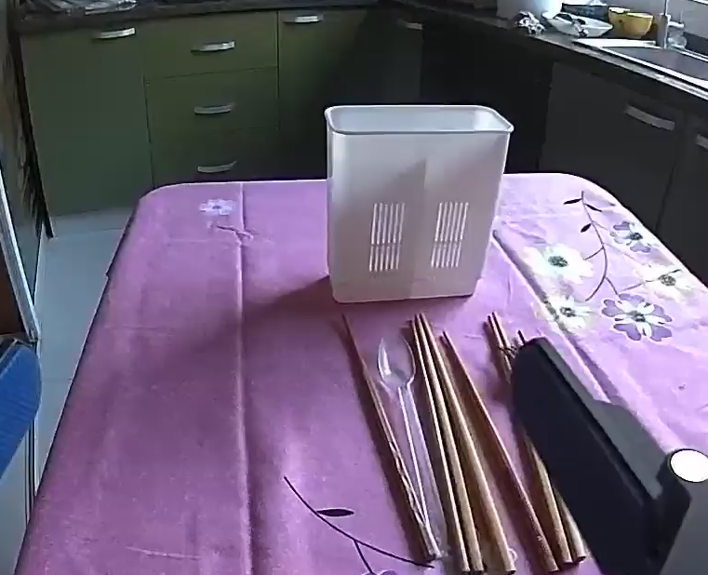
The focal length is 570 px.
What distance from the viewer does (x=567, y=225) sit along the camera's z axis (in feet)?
2.065

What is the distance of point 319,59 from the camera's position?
1899 millimetres

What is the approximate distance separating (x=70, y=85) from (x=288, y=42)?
0.761 metres

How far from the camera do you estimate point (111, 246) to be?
185.0 cm

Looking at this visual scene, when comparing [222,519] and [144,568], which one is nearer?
[144,568]

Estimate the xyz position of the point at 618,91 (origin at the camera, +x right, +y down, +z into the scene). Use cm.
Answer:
(57.6, -38.6, 107.7)

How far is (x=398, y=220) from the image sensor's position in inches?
17.84

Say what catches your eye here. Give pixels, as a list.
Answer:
- clear plastic spoon (406, 414)

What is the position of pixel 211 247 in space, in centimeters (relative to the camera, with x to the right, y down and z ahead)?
(-14.2, -3.9, 56.1)

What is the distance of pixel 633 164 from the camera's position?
1.096 m

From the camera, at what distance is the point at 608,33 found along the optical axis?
1.350 m

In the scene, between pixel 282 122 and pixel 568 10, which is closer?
pixel 568 10

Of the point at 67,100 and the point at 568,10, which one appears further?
the point at 67,100

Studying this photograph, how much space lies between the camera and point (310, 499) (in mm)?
332

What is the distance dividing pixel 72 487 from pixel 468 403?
273 mm

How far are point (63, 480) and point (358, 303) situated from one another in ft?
0.919

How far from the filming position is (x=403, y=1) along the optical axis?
5.787ft

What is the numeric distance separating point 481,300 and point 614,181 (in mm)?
834
